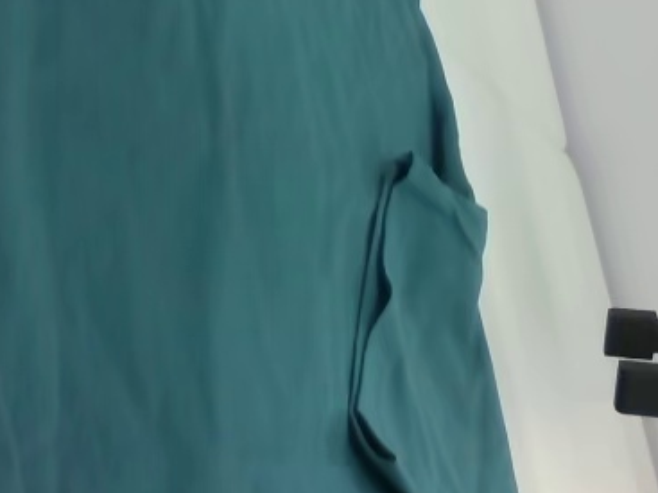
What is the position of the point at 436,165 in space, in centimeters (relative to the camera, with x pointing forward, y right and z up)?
(59.0, 5.7, 4.3)

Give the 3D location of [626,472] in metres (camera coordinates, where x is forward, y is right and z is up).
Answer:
(0.768, 0.198, -0.152)

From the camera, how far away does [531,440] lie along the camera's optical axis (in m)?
0.61

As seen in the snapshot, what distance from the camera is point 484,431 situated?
0.52 m

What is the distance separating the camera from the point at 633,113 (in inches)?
35.25

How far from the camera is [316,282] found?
425mm

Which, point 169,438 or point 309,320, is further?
point 309,320

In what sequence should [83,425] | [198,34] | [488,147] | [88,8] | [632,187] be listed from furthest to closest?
[632,187] > [488,147] > [198,34] > [88,8] > [83,425]

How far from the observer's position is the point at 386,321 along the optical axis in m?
0.47

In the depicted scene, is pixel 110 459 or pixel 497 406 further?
pixel 497 406

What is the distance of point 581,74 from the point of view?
92.5 cm

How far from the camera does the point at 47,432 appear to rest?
0.877ft

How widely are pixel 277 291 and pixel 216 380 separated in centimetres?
6.1

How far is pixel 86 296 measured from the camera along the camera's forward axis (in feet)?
0.97

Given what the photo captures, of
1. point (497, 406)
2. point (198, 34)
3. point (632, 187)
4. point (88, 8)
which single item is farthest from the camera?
point (632, 187)

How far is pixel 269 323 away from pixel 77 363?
0.354 ft

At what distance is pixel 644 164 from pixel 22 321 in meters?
0.70

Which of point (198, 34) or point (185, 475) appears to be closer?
point (185, 475)

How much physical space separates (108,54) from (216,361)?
4.05 inches

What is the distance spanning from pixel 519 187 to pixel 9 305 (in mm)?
512

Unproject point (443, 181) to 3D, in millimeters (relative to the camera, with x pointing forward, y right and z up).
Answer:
(582, 60, 34)

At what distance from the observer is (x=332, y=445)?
40.0cm

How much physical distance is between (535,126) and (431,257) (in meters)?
0.32
